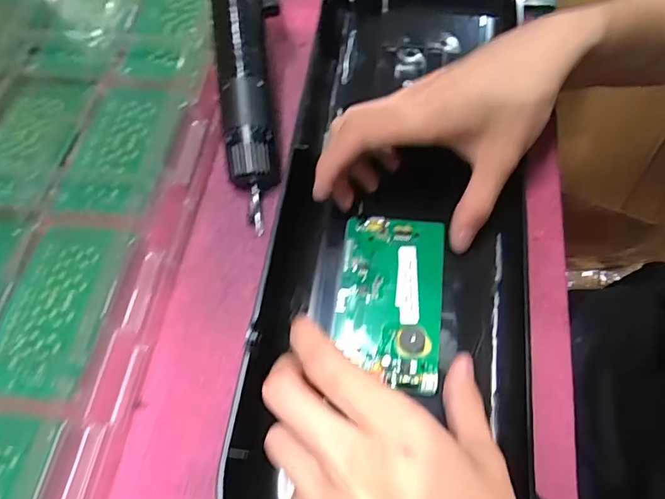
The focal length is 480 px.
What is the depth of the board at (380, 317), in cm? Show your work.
Opposite edges: (399, 220), (391, 389)
Real size: about 9.8 cm
Size in the image = sqrt((399 - 391)^2 + (389 - 220)^2) = 169 px
Depth = focal length * real size / size in the image = 480 * 9.8 / 169 = 27.8 cm
